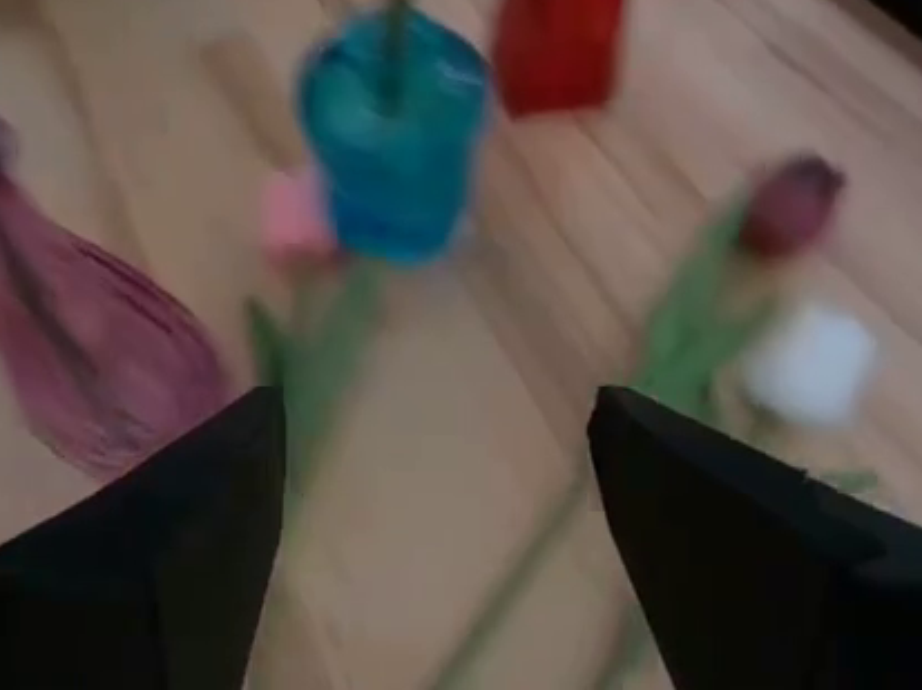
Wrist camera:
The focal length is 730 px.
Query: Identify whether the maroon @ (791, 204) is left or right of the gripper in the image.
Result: right
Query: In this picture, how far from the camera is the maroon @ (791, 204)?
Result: 27.6 cm
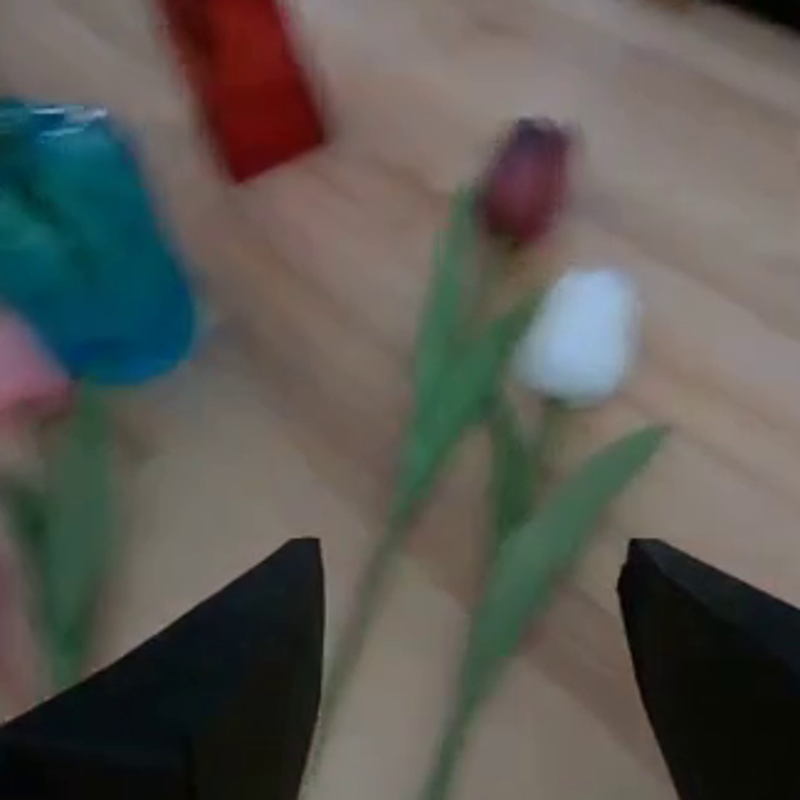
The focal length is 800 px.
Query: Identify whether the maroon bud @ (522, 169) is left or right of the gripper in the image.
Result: right
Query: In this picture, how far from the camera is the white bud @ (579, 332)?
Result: 25.4 cm
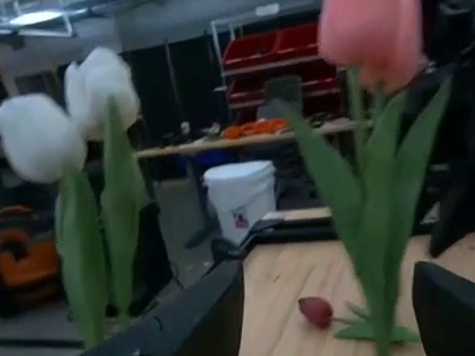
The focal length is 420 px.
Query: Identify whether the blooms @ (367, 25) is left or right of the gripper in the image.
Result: right
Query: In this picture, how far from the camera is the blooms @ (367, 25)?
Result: 16.6 cm
